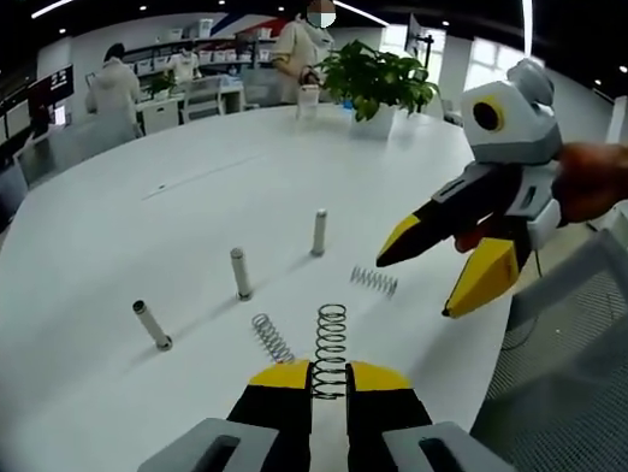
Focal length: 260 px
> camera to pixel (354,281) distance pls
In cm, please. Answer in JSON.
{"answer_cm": 27}
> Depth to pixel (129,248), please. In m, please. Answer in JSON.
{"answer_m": 0.29}
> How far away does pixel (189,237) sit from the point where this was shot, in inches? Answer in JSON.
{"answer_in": 13}
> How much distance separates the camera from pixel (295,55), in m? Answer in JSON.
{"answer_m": 1.27}
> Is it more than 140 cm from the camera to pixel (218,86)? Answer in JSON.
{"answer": true}
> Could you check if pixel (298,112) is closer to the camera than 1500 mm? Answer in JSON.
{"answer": true}
